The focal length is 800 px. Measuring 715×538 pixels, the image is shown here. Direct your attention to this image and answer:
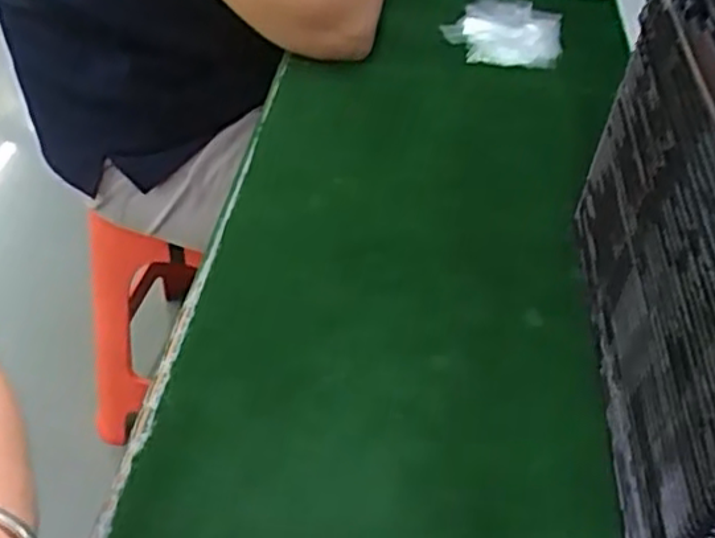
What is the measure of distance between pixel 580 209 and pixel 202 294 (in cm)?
24.6

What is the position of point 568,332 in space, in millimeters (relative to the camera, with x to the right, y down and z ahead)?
(119, 36, 450)

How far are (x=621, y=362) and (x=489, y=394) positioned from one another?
0.224 ft

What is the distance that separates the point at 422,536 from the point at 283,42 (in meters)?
0.455

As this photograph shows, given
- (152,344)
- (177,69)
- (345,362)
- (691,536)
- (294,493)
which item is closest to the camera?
(691,536)

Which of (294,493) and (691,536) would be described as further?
(294,493)

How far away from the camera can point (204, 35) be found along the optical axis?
73.3 cm

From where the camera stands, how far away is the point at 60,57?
0.806m

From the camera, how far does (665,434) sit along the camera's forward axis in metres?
0.322

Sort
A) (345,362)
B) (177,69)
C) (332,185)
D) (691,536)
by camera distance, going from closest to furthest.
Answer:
(691,536)
(345,362)
(332,185)
(177,69)

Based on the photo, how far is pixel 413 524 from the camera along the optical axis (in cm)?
36.1

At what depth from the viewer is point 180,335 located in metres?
0.438

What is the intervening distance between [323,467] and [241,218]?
0.199 meters

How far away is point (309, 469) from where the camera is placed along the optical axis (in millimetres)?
377

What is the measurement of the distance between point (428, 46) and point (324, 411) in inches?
16.21

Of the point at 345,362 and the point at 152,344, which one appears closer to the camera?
the point at 345,362

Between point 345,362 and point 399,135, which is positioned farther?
point 399,135

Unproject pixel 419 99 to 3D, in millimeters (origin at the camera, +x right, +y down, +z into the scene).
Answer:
(49, -133, 630)

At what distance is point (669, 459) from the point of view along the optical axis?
31.6 cm

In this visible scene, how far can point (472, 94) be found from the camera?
0.653m

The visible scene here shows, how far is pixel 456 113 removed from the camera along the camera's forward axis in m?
0.628

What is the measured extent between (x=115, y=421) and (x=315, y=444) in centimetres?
87.4

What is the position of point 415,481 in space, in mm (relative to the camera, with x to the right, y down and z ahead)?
(28, 101, 378)
